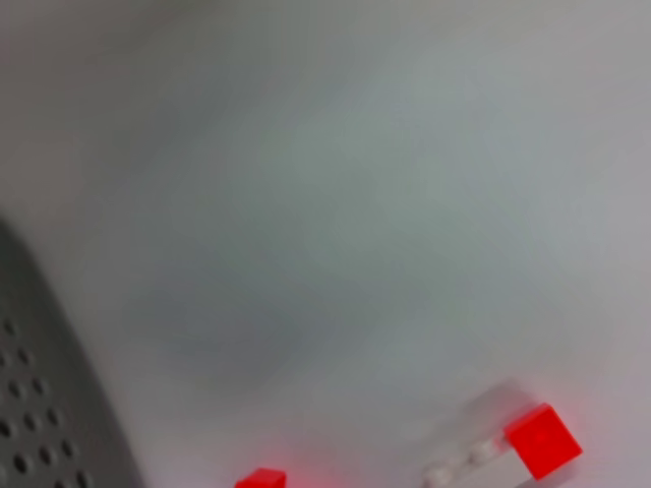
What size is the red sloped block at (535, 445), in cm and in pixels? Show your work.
Actual size ≈ 1.5 cm
Edges: (520, 456), (563, 426)
Apparent size = √((563 - 520)² + (456 - 426)²) = 52 px
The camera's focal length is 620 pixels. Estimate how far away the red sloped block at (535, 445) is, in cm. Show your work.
Depth = focal length × actual size / apparent size = 620 × 1.5 / 52 = 17.9 cm
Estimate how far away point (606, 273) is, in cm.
18.9
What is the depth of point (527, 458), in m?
0.178
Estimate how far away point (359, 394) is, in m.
0.201
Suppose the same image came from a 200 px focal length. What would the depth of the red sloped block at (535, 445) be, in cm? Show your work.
Depth = focal length × actual size / apparent size = 200 × 1.5 / 52 = 5.8 cm
